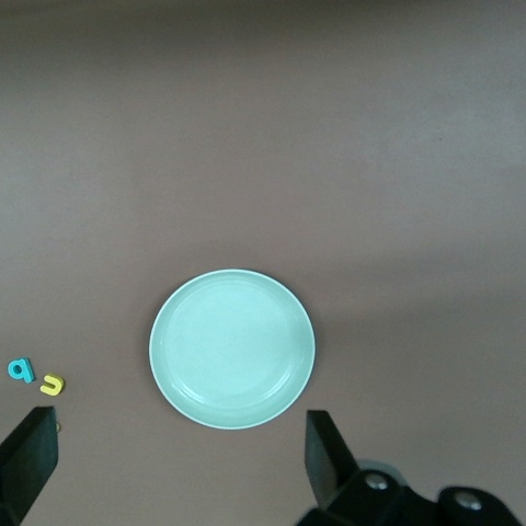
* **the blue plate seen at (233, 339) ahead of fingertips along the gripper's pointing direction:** 358 mm
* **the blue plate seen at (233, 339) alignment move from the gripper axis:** 40 mm to the right, 75 mm down
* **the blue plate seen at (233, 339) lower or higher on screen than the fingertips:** higher
